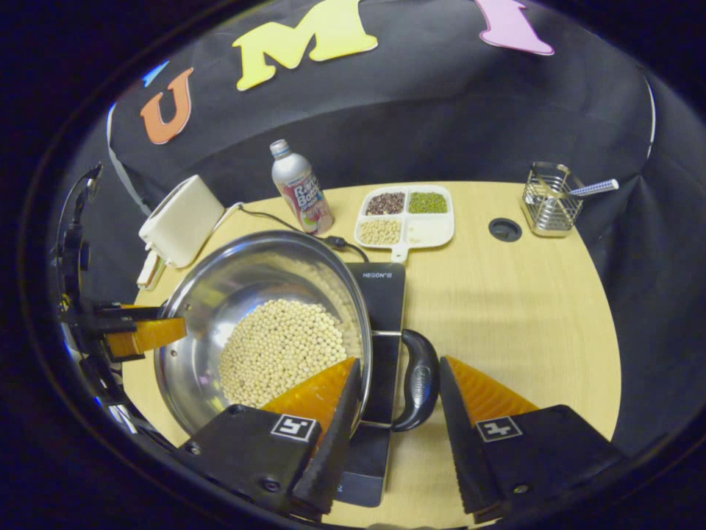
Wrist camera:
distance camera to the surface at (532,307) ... 0.212 m
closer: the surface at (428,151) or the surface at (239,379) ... the surface at (239,379)
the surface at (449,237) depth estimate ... 0.302 m
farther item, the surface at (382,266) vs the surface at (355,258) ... the surface at (355,258)
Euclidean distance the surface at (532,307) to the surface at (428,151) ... 0.432 m
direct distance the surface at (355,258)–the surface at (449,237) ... 0.139 m
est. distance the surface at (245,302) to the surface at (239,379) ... 0.101 m
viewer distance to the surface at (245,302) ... 0.260 m
